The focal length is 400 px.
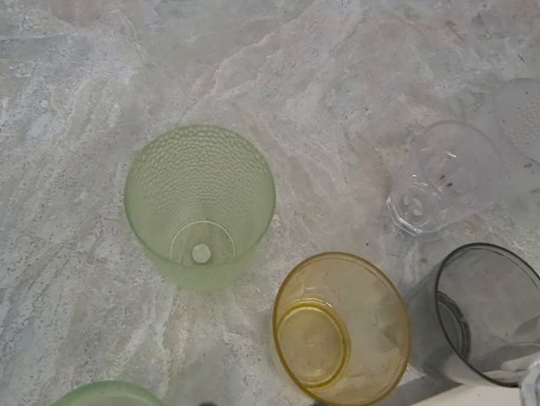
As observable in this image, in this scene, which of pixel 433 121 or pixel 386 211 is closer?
pixel 386 211

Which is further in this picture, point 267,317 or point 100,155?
point 100,155

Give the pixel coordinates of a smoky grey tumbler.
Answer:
(493, 315)

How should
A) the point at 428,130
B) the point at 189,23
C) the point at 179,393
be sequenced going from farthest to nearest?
the point at 189,23 > the point at 428,130 > the point at 179,393

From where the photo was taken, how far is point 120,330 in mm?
272

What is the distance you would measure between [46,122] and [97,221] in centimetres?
9.5

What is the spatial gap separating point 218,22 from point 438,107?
0.228 metres

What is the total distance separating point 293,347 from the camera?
0.281 metres

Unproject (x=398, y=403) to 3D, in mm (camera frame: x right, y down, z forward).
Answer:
(87, 126, 279)

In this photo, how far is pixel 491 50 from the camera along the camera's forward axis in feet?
1.414

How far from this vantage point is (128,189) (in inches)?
8.07

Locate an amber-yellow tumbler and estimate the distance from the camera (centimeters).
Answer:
[340, 330], 28.8 centimeters

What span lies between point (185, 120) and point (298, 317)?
177 mm

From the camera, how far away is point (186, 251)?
29.6 cm

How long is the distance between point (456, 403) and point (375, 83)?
0.854 feet

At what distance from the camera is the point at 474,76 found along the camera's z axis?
413mm

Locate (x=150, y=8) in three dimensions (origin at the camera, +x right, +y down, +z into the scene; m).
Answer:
(-0.116, -0.175, 0.386)

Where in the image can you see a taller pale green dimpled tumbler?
(198, 201)

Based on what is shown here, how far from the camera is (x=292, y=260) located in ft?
1.013

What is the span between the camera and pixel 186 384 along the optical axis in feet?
0.870
